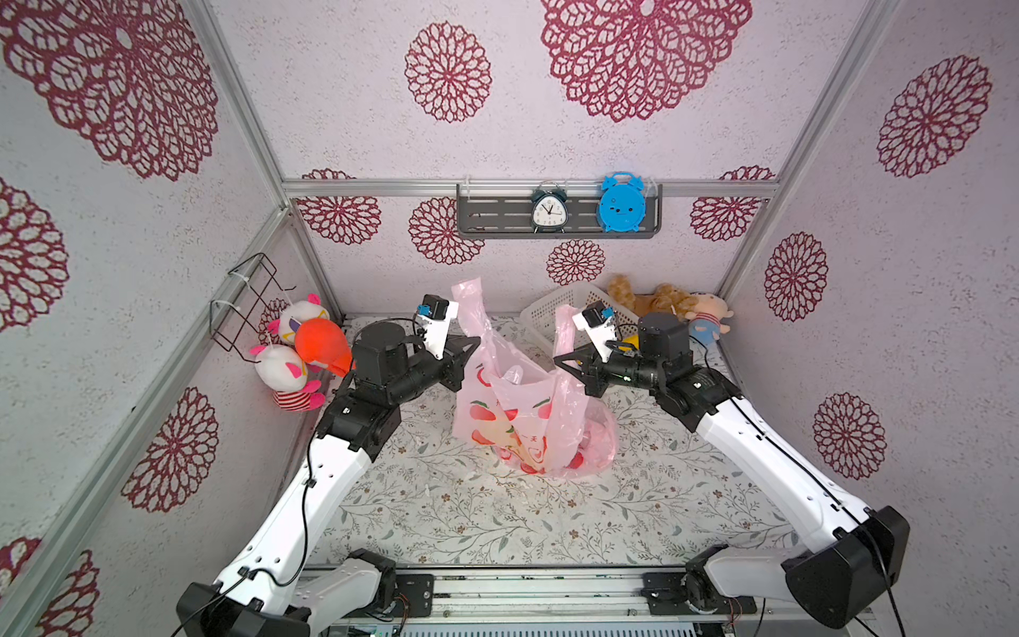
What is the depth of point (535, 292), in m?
1.219
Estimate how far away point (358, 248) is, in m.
1.092
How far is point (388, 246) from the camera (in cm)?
109.1
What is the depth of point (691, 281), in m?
1.189
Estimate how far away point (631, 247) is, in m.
1.108
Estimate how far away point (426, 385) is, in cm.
59.4
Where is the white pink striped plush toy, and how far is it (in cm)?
(279, 368), 83.9 cm
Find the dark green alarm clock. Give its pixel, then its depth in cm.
(549, 212), 91.8 cm
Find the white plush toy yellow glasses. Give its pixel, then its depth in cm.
(295, 313), 97.2 cm
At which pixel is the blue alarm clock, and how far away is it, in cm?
(622, 203), 91.5 cm
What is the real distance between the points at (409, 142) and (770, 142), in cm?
81.1
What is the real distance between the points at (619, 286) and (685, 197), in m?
0.267
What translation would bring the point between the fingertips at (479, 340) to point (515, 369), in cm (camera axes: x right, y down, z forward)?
6.2, 5.0, -3.1
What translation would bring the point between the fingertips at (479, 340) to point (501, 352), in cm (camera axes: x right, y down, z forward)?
3.7, 2.1, 7.4
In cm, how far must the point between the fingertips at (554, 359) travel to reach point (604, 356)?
10.3
